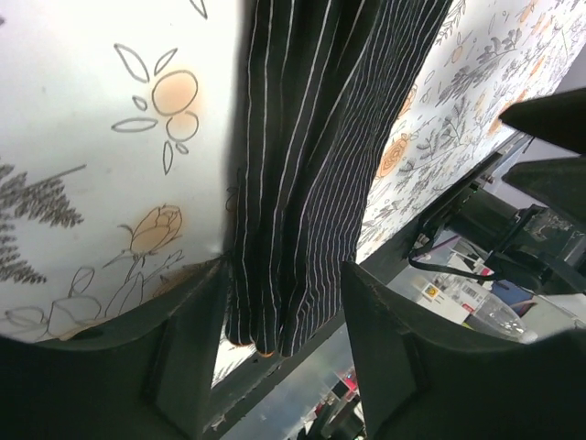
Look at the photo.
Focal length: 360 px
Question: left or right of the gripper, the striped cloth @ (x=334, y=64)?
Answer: Right for the striped cloth.

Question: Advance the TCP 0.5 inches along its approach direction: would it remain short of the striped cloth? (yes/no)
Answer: yes

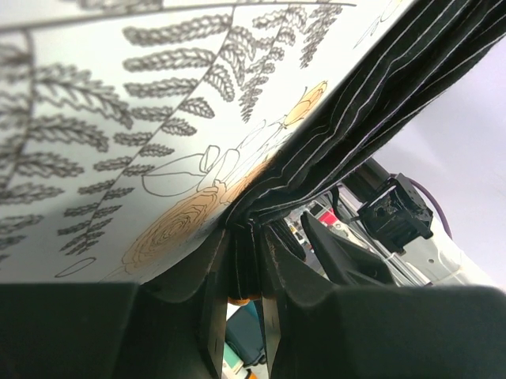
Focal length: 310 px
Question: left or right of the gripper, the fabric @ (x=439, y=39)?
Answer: Right for the fabric @ (x=439, y=39).

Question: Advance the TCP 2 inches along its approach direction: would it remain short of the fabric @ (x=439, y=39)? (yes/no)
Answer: no

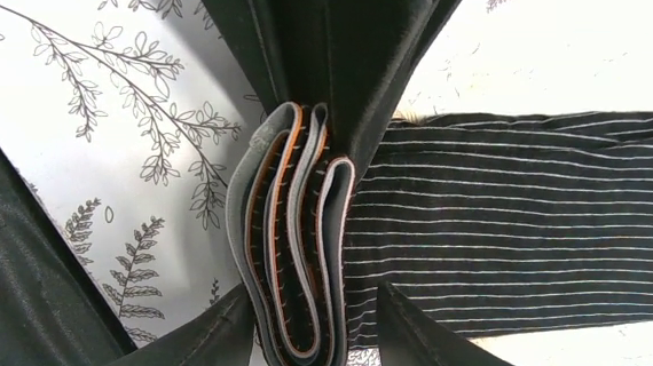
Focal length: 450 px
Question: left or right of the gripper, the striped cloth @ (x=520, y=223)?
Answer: Right for the striped cloth.

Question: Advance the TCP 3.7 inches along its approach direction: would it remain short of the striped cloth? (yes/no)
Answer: no

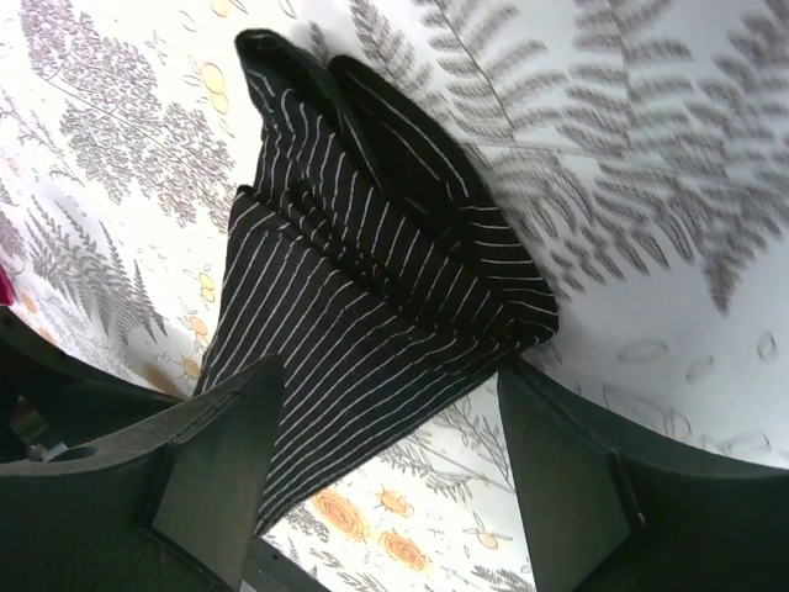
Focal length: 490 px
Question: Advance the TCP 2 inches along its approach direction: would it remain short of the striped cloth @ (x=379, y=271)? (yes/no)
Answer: no

